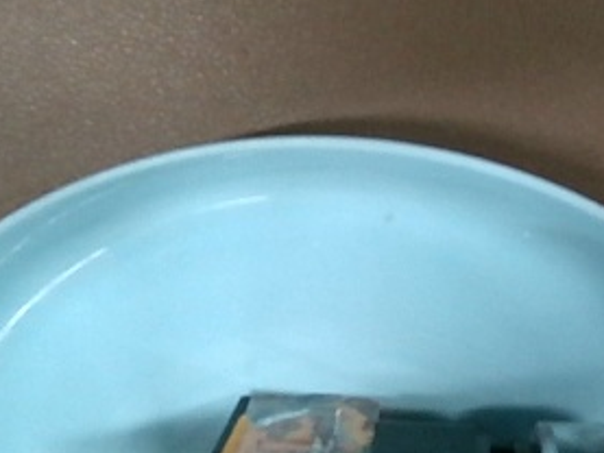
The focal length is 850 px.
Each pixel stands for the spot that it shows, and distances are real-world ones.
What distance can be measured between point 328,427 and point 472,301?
0.103 ft

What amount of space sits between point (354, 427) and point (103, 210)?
5.3 centimetres

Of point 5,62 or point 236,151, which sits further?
point 5,62

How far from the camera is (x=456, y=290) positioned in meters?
0.138

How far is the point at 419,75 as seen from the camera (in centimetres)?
13.6

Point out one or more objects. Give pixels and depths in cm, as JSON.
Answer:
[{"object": "pale blue round dish", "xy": [16, 358], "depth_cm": 15.6}]

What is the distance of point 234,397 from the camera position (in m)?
0.153

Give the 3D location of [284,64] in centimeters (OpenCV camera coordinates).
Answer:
(-0.2, -2.6, 14.0)

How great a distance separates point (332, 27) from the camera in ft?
0.449

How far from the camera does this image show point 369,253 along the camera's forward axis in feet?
0.457

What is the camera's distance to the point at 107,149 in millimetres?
149

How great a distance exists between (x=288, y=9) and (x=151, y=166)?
0.112ft

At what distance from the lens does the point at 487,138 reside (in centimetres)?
13.7

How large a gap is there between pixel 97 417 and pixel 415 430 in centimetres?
5.8

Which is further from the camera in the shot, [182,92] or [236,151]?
[182,92]

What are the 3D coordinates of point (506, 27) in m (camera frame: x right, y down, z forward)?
(0.033, -0.032, 0.131)

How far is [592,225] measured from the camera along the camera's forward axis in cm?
12.0
